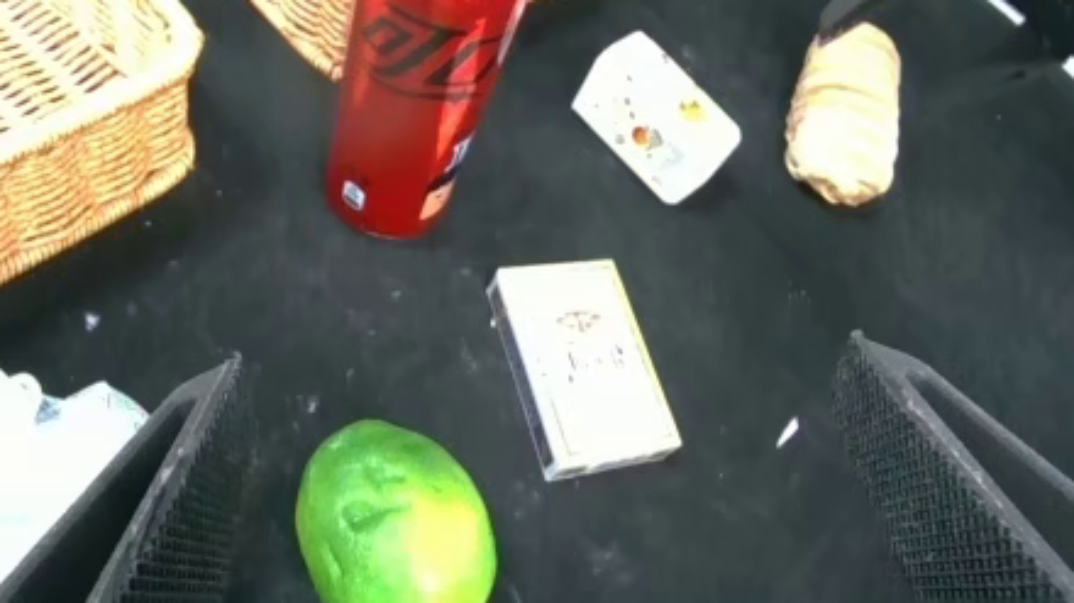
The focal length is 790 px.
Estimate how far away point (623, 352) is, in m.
0.361
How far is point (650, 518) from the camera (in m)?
0.349
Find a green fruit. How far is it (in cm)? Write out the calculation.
Position in the image: (389, 511)
Opposite edges: (299, 534), (491, 534)
Size in pixels = 491 - 299 = 192 px
Physical size ≈ 6.4 cm
Distance from the camera = focal length × physical size / size in pixels = 790 × 6.4 / 192 = 26.3 cm
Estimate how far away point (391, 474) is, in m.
0.260
